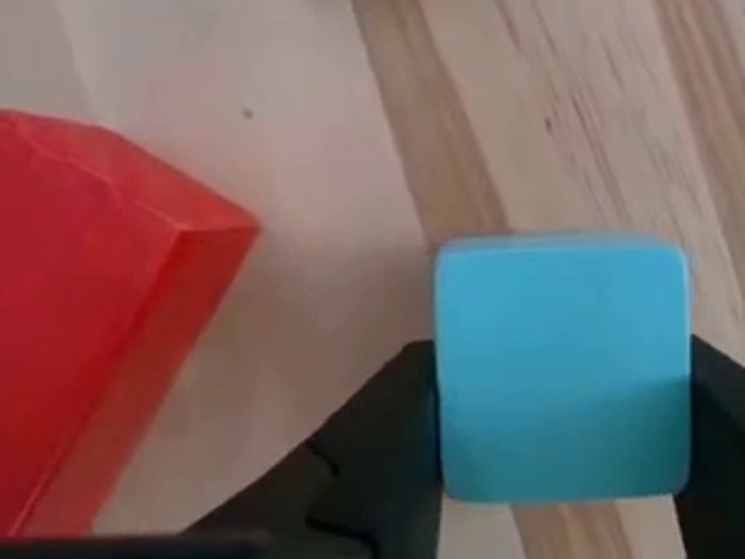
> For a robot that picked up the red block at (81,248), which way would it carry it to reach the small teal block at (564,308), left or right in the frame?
right
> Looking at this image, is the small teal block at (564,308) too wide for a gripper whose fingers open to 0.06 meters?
No.
